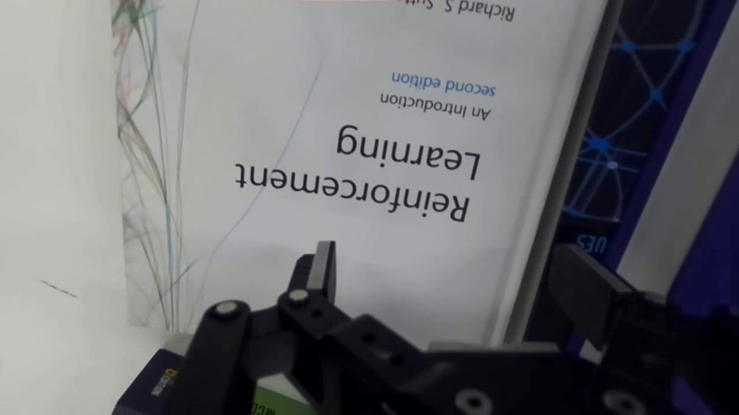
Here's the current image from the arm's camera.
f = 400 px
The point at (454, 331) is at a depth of 189 millimeters.
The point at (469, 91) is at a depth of 155 millimeters.
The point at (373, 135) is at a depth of 162 millimeters.
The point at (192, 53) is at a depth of 154 millimeters.
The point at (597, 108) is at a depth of 146 millimeters.
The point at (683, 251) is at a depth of 160 millimeters.
